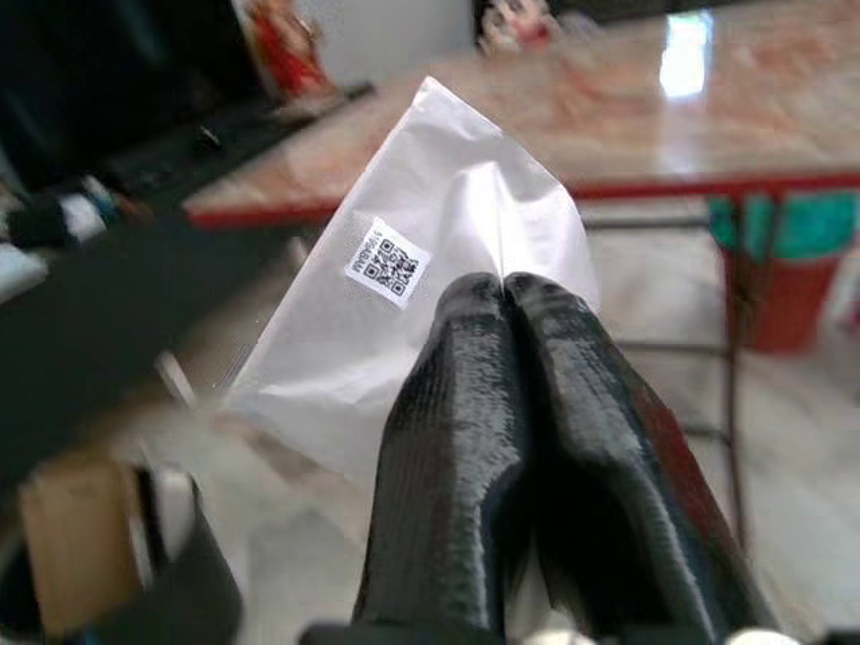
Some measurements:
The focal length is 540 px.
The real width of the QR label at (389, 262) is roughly 1.4 centimeters.
